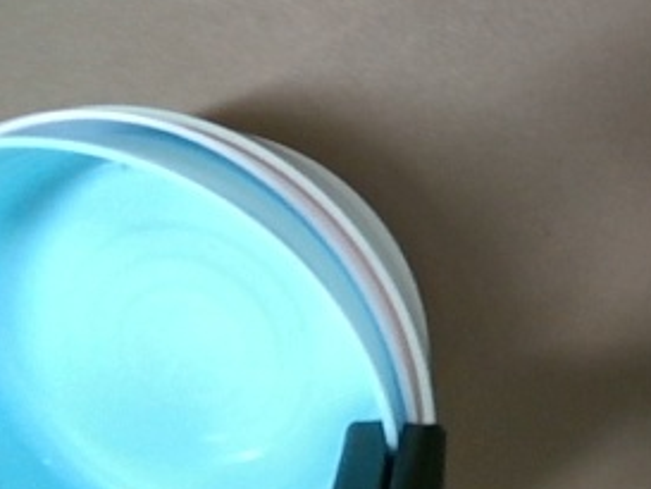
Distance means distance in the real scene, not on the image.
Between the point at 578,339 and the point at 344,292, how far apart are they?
2.74 inches

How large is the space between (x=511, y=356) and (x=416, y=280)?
1.08 inches

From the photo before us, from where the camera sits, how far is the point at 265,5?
0.207 m

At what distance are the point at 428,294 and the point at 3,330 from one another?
3.68 inches

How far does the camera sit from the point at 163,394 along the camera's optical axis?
0.716ft

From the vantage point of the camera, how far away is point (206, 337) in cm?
21.2

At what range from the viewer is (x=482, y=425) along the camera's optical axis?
21.4 cm

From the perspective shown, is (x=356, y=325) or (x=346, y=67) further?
(x=346, y=67)

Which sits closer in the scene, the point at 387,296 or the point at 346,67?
the point at 387,296

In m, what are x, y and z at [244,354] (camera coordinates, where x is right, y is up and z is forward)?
(-0.017, -0.023, 0.211)

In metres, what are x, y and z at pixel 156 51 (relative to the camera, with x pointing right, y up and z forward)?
(-0.039, 0.045, 0.217)

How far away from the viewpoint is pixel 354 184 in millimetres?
210

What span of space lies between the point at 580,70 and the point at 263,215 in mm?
77

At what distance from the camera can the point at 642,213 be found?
0.192m

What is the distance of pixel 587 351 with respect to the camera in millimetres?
203

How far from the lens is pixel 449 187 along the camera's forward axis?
8.00 inches

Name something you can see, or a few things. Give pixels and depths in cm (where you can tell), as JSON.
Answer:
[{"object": "white bowl", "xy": [268, 153]}, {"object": "pink bowl", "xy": [389, 285], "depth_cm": 17.3}]

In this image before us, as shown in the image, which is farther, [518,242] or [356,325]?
[518,242]
